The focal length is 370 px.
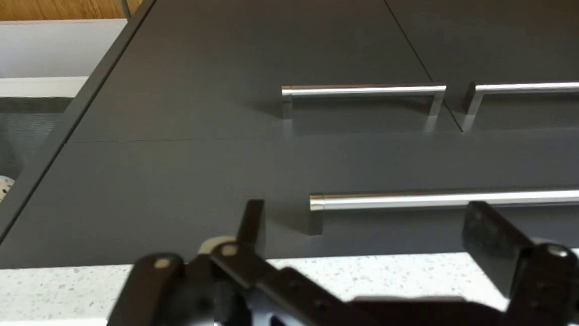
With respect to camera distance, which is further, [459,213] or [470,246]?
[459,213]

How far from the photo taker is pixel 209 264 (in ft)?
0.37

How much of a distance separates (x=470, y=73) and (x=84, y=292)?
18.82 inches

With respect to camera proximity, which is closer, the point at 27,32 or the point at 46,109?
the point at 46,109

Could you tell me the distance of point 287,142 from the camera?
1.286ft

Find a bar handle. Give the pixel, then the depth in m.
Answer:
[447, 198], 0.307 m

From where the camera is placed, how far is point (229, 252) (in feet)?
0.37

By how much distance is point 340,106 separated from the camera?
433 mm

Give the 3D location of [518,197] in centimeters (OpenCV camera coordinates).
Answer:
(19.6, 3.0, 31.6)

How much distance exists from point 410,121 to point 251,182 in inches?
7.53

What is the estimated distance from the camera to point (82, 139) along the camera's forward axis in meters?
0.40

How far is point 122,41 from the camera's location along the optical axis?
552mm

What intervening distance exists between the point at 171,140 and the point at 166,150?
0.02 meters

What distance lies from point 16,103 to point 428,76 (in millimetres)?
585

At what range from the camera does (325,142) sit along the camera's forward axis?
39.0cm

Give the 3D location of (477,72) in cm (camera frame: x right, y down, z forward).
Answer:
(24.0, -11.5, 47.7)

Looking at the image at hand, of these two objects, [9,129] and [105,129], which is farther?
[9,129]

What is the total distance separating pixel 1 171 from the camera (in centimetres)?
62.6
